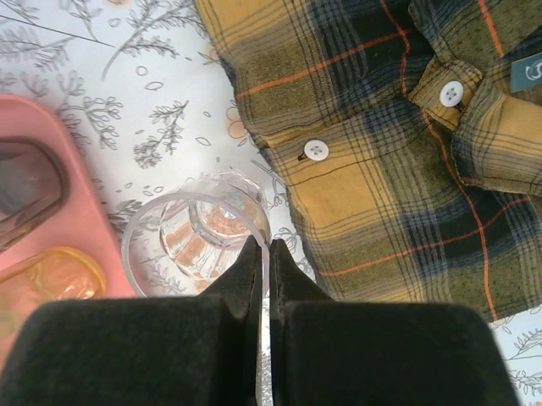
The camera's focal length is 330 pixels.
Question: Of the two, the spot at 192,124 and the spot at 354,125, which is closest to the camera?
Answer: the spot at 354,125

Question: Please tell me the depth of the spot at 355,13 as seen from the camera. In cm, please.
Answer: 14.8 cm

Question: The spot at 59,41 or the spot at 435,178, farther from camera?
Answer: the spot at 59,41

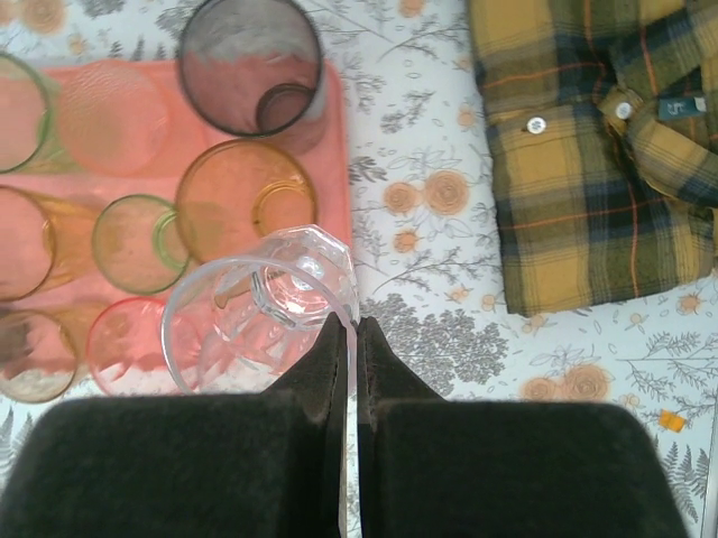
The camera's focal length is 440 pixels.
Question: Please tell me the depth of the spot at 448,363 as seen from the camera. In cm, please.
Answer: 40.5 cm

Question: The spot at 194,48 or the spot at 672,146, farther from camera?
Answer: the spot at 672,146

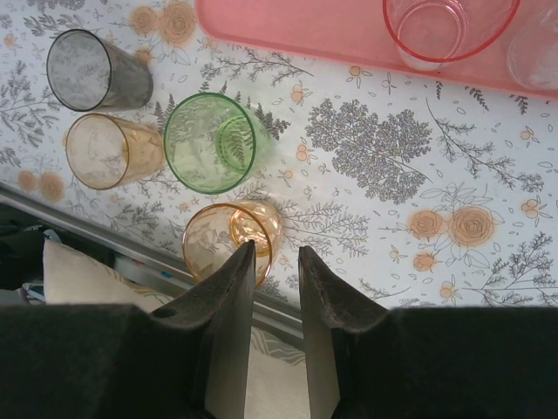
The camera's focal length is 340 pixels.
Question: Please tell me the depth of the spot at 103,272 as seen from the camera. In cm, please.
Answer: 33.3 cm

Question: The spot at 245,187 or the spot at 117,299, farther from camera?
Answer: the spot at 245,187

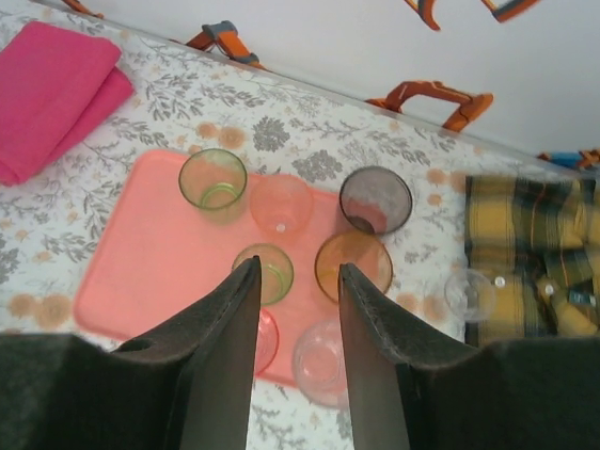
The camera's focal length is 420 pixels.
Question: Please tell me the depth of the spot at 138,300 as seen from the camera. In cm, please.
Answer: 55.3 cm

Question: The spot at 389,163 or the spot at 145,298, farther from camera?
Answer: the spot at 389,163

